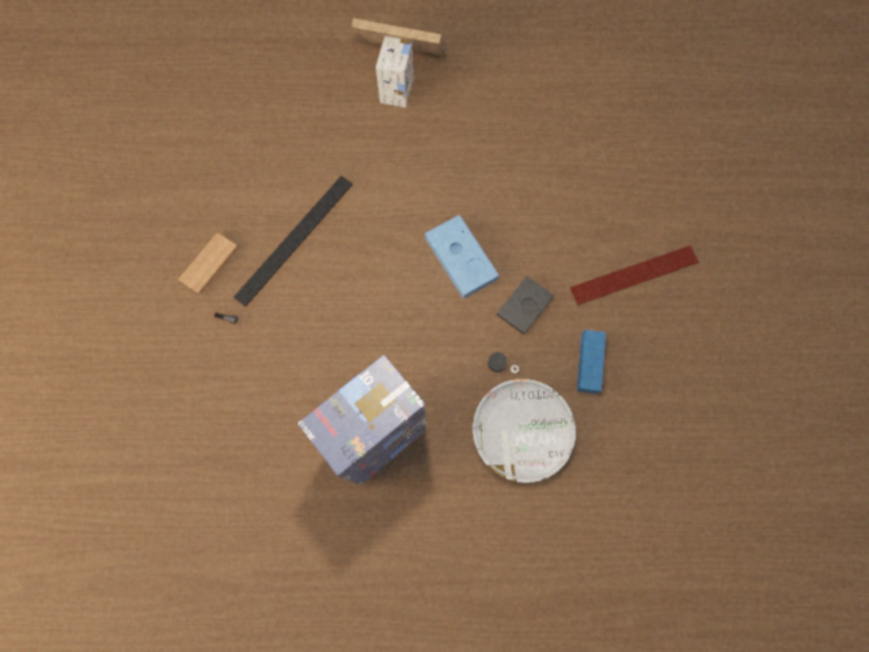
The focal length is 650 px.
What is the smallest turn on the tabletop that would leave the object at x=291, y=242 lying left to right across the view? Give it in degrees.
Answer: 53
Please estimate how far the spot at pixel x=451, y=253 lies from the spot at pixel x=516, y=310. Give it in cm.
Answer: 12.8
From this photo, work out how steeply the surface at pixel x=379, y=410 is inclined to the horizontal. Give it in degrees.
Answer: 0
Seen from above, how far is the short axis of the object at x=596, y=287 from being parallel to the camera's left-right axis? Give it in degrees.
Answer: 68
